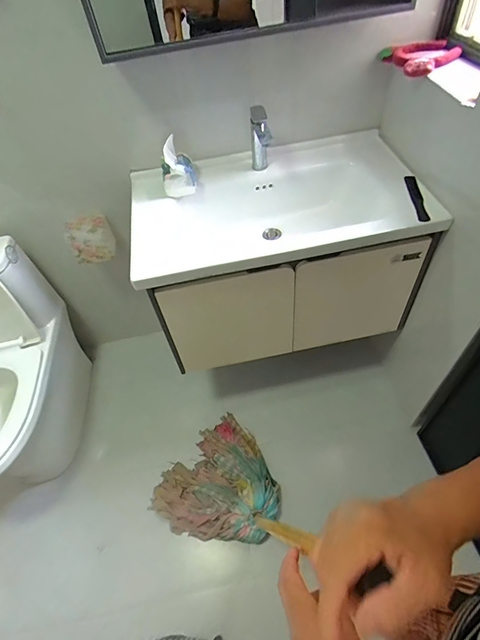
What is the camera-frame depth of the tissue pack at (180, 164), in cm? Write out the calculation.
Opposite edges: (171, 134), (179, 198)
True span across the view ≈ 18.9 cm
Apparent span = √((179 − 171)² + (198 − 134)²) = 64 px
Focal length ≈ 370 px
Distance from the camera = focal length × true span ÷ apparent span = 370 × 18.9 ÷ 64 = 109.3 cm
